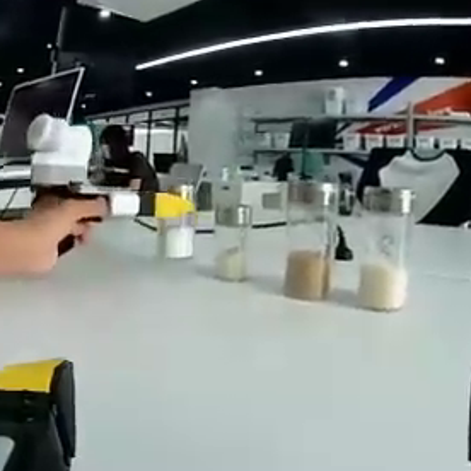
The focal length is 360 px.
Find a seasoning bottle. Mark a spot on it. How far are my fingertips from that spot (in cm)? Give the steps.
Where the fingertips would meet: at (301, 353), depth ≈ 12.8 cm
Seasoning bottle: at (388, 205), depth ≈ 32.3 cm
Forward = object depth - fingertip depth = 32.3 - 12.8 = 19.5 cm
Right of the fingertips ≈ 9.7 cm
Down from the fingertips ≈ -5.6 cm
Distance = sqrt(forward^2 + right^2 + down^2) = sqrt(19.5^2 + 9.7^2 + (-5.6)^2) = 22.5 cm
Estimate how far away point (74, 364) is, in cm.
20.0
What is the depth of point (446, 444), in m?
0.139
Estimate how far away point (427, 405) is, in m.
0.177
